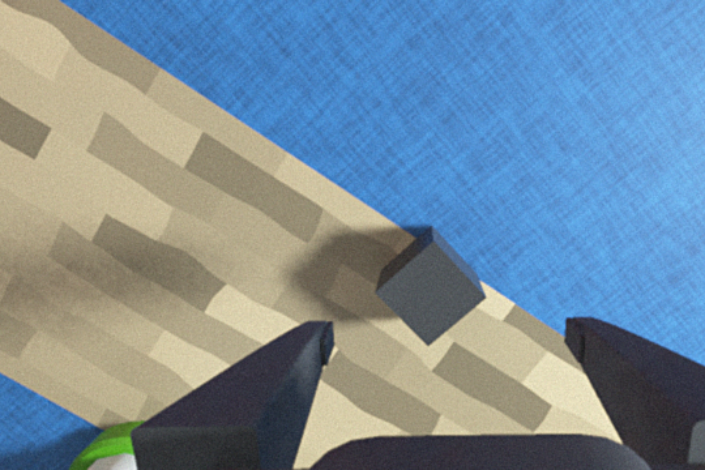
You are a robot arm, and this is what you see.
Check the distance from my fingertips to the block located at (430, 286).
Answer: 78 millimetres
How big is the sideways gap from the hand to the spot at pixel (250, 170), and which way?
Answer: 108 millimetres to the left
What lateral and vertical jog brings the TCP onto the line toward the spot at pixel (38, 206)?
Answer: 236 millimetres to the left; 21 millimetres up
Along the direction of approach, how far does the spot at pixel (38, 206) lie ahead of the tips?
Answer: 120 millimetres
